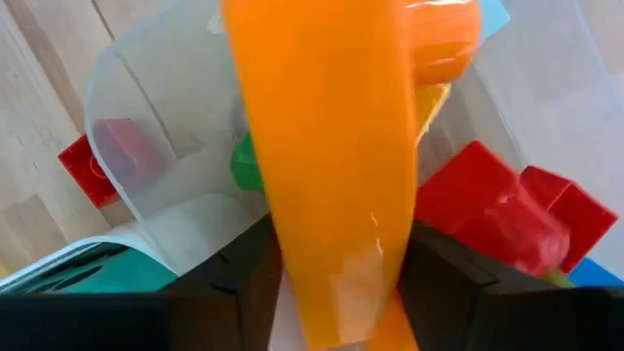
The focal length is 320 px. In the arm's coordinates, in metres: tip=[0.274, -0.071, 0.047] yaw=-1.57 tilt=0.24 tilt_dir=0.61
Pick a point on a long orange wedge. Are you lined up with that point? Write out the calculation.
Long orange wedge: at (327, 167)
Where the gripper would land: (341, 229)
Gap right in the image ≈ -0.002 m
Gap up in the image ≈ 0.026 m
Image right, in the arm's axes = (cos(yaw), sin(yaw)) = (cos(-1.57), sin(-1.57)) = (0.001, -1.000)
Image up, in the arm's axes = (-sin(yaw), cos(yaw)) = (1.000, 0.001)
Move = gap right * image right + gap up * image up = -0.002 * (0.001, -1.000) + 0.026 * (1.000, 0.001) = (0.026, 0.002) m
New position = tip + move = (0.274, -0.071) + (0.026, 0.002) = (0.300, -0.069) m
Length of the move = sqrt(0.026^2 + 0.002^2) = 0.026 m
Lined up (within 0.02 m)? 0.026 >= 0.02, so no
